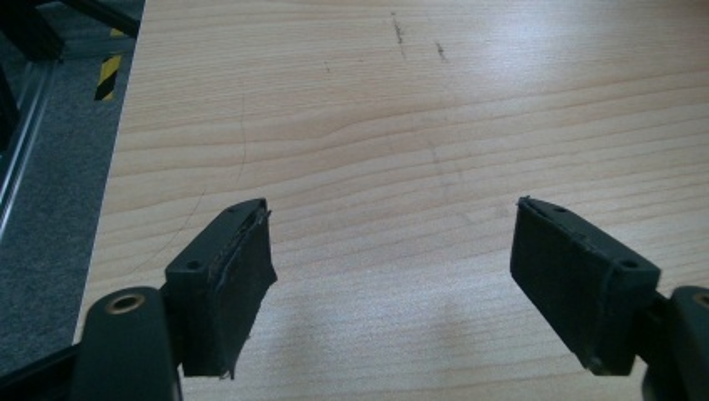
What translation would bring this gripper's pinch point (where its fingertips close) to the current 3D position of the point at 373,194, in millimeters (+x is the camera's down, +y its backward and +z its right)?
(-10, -37, -2)

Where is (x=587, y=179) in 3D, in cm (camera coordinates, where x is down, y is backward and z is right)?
(-0.9, -15.3, 9.9)

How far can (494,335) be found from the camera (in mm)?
122

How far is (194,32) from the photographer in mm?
204

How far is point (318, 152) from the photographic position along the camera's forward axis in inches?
6.36

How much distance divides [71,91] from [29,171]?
0.293m

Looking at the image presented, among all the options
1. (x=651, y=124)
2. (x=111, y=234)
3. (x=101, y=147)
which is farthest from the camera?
(x=101, y=147)

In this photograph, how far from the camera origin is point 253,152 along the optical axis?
0.531ft

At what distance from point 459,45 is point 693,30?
0.130m

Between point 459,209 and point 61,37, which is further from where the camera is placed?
point 61,37

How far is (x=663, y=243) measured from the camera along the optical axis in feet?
0.453

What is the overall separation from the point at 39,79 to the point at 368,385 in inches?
57.84

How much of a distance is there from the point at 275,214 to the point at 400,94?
0.086 m

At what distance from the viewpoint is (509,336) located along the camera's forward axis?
0.401 ft

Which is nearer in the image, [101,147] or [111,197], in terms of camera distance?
[111,197]

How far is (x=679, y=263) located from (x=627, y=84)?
9.5cm

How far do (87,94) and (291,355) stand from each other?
1293 mm

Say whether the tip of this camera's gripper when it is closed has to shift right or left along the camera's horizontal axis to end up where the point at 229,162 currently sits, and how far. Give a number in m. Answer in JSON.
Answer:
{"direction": "left", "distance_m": 0.064}

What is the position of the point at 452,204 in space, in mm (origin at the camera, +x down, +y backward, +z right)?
(2, -148, 40)

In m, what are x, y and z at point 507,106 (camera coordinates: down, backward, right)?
(-0.046, -0.174, 0.073)

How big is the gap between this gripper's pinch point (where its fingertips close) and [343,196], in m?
0.041

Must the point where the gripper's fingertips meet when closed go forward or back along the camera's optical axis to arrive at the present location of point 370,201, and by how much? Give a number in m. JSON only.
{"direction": "forward", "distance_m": 0.035}

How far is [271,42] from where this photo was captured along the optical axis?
0.199m

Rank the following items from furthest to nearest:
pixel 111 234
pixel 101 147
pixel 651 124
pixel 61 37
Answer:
pixel 61 37, pixel 101 147, pixel 651 124, pixel 111 234

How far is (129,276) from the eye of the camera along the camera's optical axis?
5.26 inches

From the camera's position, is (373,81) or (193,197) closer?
(193,197)

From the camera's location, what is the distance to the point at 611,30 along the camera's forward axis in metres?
0.200
